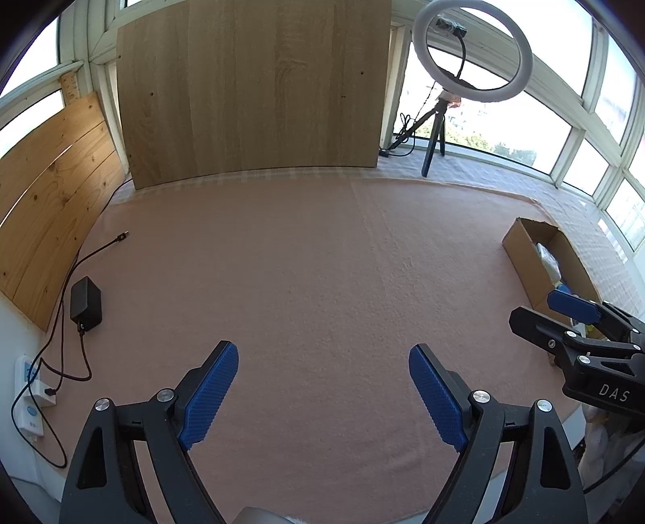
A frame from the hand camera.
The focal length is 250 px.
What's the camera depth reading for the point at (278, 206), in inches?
15.4in
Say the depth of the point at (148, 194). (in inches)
16.2in
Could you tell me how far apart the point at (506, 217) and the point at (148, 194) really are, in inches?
31.1in
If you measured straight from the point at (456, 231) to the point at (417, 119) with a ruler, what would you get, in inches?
12.3in
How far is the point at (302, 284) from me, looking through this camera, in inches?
11.9in
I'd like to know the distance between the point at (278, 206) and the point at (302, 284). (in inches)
6.3in
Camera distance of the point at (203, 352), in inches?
9.4in
